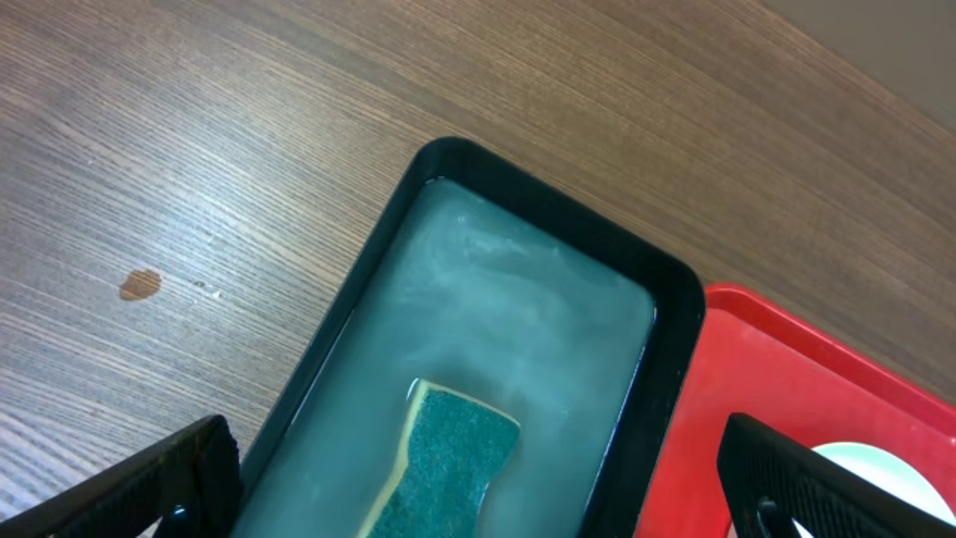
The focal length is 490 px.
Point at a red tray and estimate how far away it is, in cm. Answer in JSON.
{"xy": [774, 371], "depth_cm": 32.6}
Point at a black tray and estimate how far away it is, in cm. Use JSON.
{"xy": [453, 159], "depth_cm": 27.5}
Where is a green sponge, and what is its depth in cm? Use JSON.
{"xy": [459, 434], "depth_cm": 24.3}
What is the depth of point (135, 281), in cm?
24.9
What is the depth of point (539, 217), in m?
0.295
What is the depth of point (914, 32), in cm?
44.1
